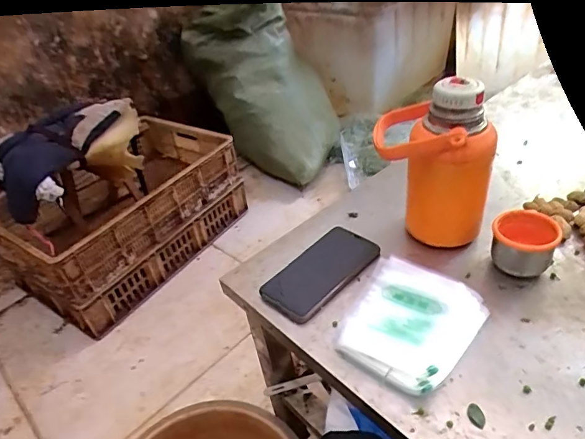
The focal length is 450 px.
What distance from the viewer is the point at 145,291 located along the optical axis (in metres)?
1.278

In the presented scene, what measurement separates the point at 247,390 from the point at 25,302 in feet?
2.602

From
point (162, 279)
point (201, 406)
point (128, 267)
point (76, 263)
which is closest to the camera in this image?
point (201, 406)

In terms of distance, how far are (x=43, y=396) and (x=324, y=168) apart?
1.113m

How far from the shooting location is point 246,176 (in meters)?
1.742

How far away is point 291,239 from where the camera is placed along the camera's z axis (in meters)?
0.642

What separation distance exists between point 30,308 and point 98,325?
32.5 centimetres

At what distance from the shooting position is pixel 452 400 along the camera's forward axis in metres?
0.423

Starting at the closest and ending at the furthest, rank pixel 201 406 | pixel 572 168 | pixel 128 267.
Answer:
pixel 572 168 < pixel 201 406 < pixel 128 267

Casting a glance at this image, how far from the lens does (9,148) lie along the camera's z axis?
1.304 meters

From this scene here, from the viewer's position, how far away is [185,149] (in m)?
1.675

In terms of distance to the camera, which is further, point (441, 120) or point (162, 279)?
point (162, 279)

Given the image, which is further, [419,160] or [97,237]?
[97,237]

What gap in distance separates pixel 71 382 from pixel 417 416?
954 millimetres

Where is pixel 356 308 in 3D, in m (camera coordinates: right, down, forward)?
(0.072, 0.100, 0.514)

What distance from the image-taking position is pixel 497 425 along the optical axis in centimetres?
40.0

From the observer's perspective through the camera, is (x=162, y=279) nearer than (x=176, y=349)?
No

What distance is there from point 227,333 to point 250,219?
49.2 centimetres

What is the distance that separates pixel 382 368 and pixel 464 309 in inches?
4.88

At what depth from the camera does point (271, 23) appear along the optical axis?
175.5 cm

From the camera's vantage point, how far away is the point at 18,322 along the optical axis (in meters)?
1.289

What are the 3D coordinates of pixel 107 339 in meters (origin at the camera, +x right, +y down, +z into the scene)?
(-0.479, 0.310, 1.176)

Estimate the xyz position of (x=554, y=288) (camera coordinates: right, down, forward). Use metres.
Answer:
(0.301, 0.079, 0.522)
